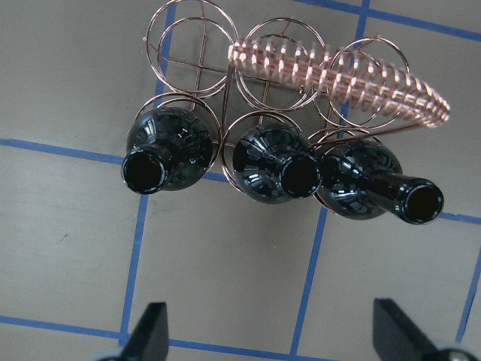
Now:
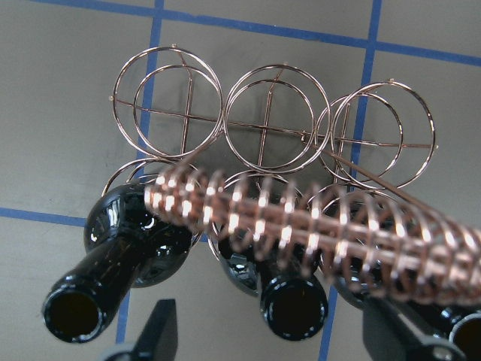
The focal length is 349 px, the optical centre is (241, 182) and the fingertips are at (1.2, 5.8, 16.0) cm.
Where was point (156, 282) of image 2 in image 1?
[179, 188]
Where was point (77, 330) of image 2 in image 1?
[145, 185]
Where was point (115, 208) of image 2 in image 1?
[151, 125]
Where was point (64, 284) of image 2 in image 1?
[133, 151]
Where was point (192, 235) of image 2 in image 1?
[211, 153]
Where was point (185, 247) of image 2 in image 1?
[206, 163]
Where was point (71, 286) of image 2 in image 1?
[139, 151]
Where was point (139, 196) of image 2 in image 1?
[170, 116]
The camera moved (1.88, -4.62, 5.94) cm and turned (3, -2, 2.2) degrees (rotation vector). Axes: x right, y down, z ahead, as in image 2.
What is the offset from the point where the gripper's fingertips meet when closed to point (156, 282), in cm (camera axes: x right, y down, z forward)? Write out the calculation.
In image 1: (179, 188)
Lens distortion: small
Corrected for the turn = (179, 188) rotated by (-3, 2, -2.2) degrees = (192, 208)
Shift in y = 208 − 282 = -74 px
Pixels from centre = 208 − 182 = 26 px
Depth = (focal length × move down − pixels from centre × move ahead) / shift = (349 × (-4.62) − 26 × 5.94) / (-74) = (-1612.38 − 154.44) / (-74) = -1766.82 / (-74) = 23.9 cm
Right of the camera = (x − centre x) × depth / focal length = (156 − 241) × 23.9 / 349 = -5.8 cm
Down from the camera = (y − centre y) × depth / focal length = (282 − 182) × 23.9 / 349 = 6.8 cm
Offset = (right, down, depth) − fingertips = (-5.8, 6.8, 23.9) − (1.2, 5.8, 16.0) = (-7.0, 1.0, 7.9) cm
Would the fingertips close on that exact spot? no
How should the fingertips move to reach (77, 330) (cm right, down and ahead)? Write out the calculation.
In image 1: (145, 185)
Lens distortion: small
Corrected for the turn = (145, 185) rotated by (-3, 2, -2.2) degrees = (158, 207)
Shift in y = 207 − 330 = -123 px
Pixels from centre = 207 − 182 = 25 px
Depth = (focal length × move down − pixels from centre × move ahead) / shift = (349 × (-4.62) − 25 × 5.94) / (-123) = (-1612.38 − 148.5) / (-123) = -1760.88 / (-123) = 14.3 cm
Right of the camera = (x − centre x) × depth / focal length = (77 − 241) × 14.3 / 349 = -6.7 cm
Down from the camera = (y − centre y) × depth / focal length = (330 − 182) × 14.3 / 349 = 6.1 cm
Offset = (right, down, depth) − fingertips = (-6.7, 6.1, 14.3) − (1.2, 5.8, 16.0) = (-7.9, 0.3, -1.7) cm
Would the fingertips close on that exact spot? no
